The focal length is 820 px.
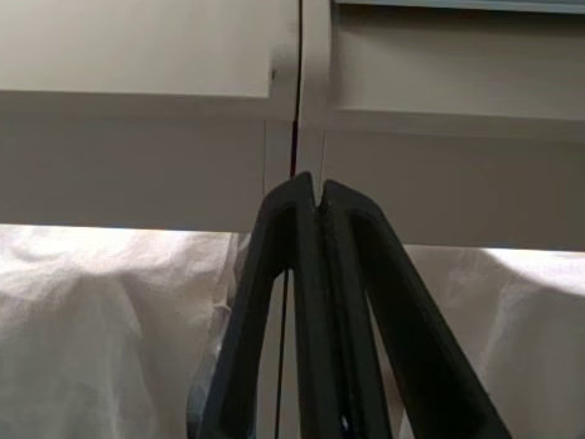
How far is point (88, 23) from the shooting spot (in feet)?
1.595

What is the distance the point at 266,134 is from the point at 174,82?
0.186 ft

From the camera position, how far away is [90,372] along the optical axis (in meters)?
0.734

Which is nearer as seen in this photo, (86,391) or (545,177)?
(545,177)

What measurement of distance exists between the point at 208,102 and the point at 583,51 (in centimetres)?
22.0

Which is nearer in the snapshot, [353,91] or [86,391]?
[353,91]

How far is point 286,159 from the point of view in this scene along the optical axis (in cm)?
46.6

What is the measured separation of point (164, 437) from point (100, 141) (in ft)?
1.266

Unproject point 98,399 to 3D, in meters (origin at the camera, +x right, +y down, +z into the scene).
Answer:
(-0.176, 0.163, 0.738)

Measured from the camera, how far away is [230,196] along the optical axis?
48.2 cm

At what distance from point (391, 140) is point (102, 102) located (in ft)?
0.510

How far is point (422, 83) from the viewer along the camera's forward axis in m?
0.457

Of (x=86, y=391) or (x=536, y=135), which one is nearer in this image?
(x=536, y=135)

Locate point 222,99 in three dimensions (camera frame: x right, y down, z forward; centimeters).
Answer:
(-3.7, -6.3, 43.4)

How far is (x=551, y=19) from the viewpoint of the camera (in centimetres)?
51.3

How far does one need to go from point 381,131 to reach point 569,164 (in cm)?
10.6

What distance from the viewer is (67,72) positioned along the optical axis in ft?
1.458

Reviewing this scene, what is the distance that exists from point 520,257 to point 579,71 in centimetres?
27.5

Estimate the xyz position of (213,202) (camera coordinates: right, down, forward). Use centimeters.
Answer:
(-4.7, -1.0, 48.5)

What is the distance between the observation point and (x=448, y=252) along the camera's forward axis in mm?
752

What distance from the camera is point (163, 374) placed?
2.456 ft
